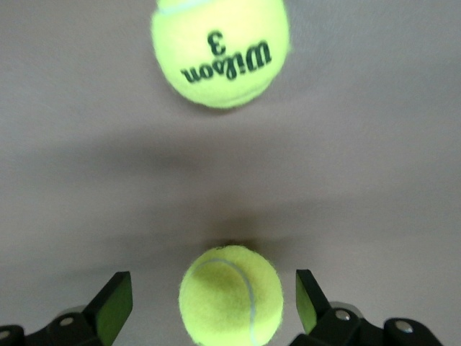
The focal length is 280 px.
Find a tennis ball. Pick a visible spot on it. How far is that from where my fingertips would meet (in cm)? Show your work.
Where the fingertips would meet: at (213, 275), depth ~ 16.4 cm
Tennis ball: at (221, 50), depth ~ 11.6 cm
Forward = object depth - fingertip depth = 11.6 - 16.4 = -4.8 cm
Right of the fingertips ~ 0.6 cm
Down from the fingertips ~ -11.1 cm
Total distance = sqrt(forward**2 + right**2 + down**2) = sqrt((-4.8)**2 + 0.6**2 + (-11.1)**2) = 12.1 cm
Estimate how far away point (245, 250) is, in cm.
18.5
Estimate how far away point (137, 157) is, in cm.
18.9
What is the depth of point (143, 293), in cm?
21.9
